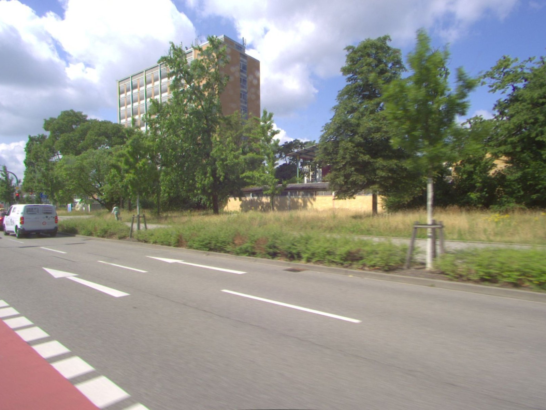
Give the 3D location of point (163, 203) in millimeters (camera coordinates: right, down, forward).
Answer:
(-12882, -164, 39748)

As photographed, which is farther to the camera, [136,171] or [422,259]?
[136,171]

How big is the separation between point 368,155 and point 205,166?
14.5 m

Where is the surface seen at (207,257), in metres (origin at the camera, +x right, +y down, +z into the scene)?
(-2.18, 1.68, 11.18)

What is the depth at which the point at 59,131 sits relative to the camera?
225 feet

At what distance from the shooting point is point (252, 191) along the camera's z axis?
3915 centimetres

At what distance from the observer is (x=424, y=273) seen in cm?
743

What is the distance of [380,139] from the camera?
19.4 meters

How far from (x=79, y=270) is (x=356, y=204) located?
1039 inches

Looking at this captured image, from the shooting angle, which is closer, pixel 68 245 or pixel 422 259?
pixel 422 259

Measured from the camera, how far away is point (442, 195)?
25.2 meters

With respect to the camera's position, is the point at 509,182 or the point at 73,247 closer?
the point at 73,247

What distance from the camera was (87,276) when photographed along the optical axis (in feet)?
25.8

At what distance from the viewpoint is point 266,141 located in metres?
25.0

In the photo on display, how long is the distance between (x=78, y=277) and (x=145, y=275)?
1.48 m

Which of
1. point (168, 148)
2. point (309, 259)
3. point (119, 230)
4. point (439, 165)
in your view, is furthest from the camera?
point (168, 148)

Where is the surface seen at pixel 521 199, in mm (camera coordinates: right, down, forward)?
(15464, -329, 20631)

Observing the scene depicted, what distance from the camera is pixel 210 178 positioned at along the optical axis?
27.9 m

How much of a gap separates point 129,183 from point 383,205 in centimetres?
2067

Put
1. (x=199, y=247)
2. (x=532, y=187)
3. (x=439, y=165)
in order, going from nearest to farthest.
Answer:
1. (x=439, y=165)
2. (x=199, y=247)
3. (x=532, y=187)

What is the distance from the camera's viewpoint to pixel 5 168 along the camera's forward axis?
42.0 meters

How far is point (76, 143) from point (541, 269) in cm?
7249

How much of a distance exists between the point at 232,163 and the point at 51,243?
43.8 ft
